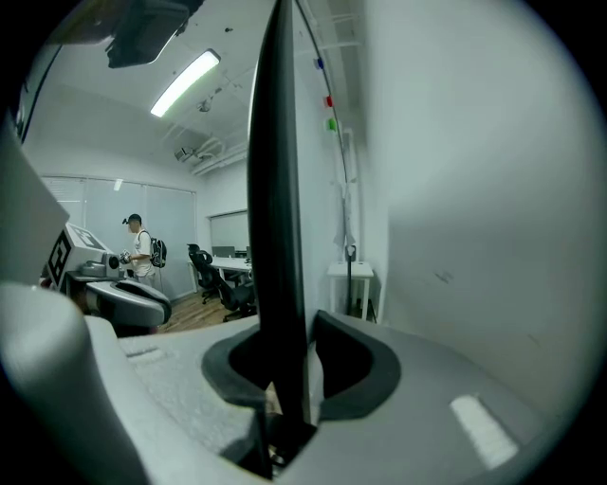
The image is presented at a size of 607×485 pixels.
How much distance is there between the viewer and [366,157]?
2094mm

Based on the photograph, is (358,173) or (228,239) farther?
(228,239)

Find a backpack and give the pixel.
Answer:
(159, 253)

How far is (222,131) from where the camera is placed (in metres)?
2.293

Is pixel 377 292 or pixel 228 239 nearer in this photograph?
pixel 377 292

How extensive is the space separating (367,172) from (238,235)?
9.645ft

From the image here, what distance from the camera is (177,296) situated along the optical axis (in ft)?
8.375

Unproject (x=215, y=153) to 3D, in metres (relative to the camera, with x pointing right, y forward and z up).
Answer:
(-2.036, 2.608, 1.996)

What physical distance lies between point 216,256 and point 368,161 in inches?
153.30

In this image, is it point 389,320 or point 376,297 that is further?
point 376,297

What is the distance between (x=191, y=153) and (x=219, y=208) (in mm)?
1483

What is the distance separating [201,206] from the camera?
126.76 inches

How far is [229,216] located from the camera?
3.146 meters

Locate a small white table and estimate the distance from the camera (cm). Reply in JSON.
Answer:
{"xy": [361, 271], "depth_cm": 173.2}

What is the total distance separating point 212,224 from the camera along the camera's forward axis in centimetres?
334.3

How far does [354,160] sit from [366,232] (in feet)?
3.976

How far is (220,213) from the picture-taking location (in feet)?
10.115

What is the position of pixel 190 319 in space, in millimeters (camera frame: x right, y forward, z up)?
(-1938, 1827, -1300)

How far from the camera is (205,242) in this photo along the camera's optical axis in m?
3.368
